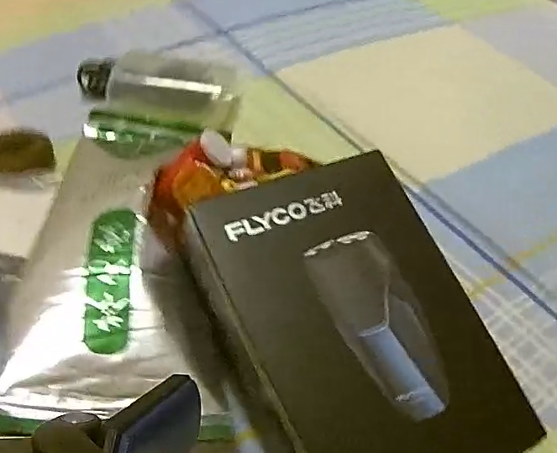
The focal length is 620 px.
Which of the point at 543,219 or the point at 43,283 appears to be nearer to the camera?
the point at 43,283

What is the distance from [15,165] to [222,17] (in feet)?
0.74

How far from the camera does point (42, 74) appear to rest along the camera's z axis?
421 millimetres

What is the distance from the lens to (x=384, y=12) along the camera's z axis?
496mm

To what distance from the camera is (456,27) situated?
1.580 ft

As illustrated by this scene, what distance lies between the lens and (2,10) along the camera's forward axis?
1.14 m

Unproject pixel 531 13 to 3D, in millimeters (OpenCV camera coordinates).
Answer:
(221, -194, 511)

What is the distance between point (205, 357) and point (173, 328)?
1.5 centimetres

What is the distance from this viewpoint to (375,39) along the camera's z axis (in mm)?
459

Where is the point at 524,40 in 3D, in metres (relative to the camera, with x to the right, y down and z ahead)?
(0.196, -0.153, 0.470)

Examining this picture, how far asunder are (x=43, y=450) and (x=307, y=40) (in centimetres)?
41.2

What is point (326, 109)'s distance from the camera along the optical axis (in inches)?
15.39

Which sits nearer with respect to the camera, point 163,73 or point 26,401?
point 26,401

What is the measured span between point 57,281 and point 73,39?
0.30 meters

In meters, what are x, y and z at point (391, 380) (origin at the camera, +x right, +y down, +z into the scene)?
(0.034, 0.048, 0.189)

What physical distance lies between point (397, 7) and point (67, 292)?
1.282ft

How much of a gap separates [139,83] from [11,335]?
7.89 inches

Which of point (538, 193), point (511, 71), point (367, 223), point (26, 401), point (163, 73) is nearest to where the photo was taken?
point (26, 401)

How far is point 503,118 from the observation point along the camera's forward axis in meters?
0.39

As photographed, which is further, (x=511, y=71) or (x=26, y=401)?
(x=511, y=71)

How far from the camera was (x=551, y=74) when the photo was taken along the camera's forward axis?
0.43 metres

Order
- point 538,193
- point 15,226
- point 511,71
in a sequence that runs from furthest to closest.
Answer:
point 511,71
point 538,193
point 15,226

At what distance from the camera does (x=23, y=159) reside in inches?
12.96
